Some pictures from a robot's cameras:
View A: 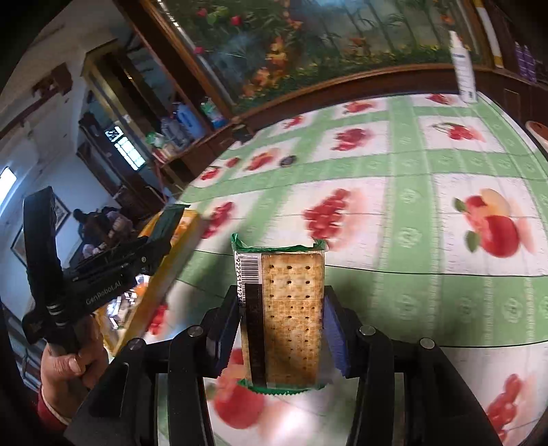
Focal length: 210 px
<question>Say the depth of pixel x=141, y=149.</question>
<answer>1.879 m.</answer>
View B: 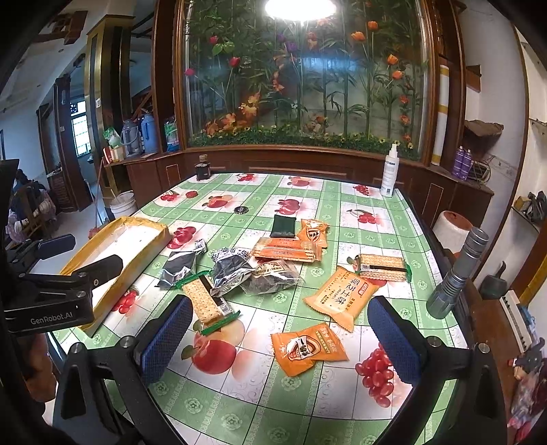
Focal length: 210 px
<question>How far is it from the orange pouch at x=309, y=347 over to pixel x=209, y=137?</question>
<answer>1.576 m.</answer>
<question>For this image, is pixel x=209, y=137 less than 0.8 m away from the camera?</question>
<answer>No.</answer>
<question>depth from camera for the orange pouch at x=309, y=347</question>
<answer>0.223 m.</answer>
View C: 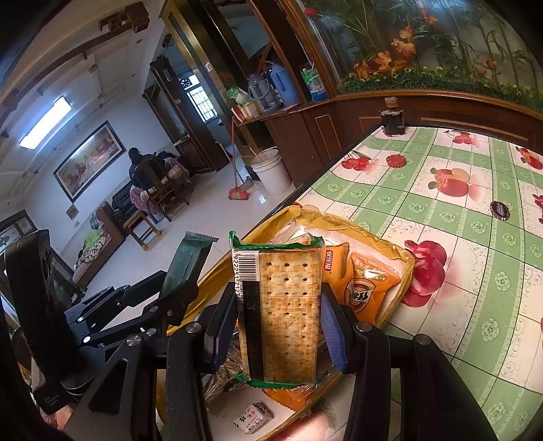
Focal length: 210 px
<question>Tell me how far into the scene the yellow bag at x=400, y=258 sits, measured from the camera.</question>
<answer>0.177 m.</answer>
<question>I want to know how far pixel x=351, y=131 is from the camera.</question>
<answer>1.220 m.</answer>
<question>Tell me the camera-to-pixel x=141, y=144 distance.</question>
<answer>3.675 m.</answer>
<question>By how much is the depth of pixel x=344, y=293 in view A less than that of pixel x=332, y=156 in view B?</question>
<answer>1.091 m.</answer>
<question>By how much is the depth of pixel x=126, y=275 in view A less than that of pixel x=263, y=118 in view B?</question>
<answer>1.144 m.</answer>
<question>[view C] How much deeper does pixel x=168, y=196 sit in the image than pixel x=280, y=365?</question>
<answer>2.788 m.</answer>
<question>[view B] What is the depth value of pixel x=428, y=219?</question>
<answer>1.231 m.</answer>
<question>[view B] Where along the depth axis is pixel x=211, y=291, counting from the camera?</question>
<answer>0.272 m.</answer>
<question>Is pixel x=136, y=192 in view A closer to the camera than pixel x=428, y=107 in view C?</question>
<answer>No.</answer>
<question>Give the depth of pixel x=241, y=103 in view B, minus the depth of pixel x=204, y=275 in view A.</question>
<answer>0.946 m.</answer>
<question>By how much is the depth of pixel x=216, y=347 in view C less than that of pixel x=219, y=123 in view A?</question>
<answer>1.349 m.</answer>
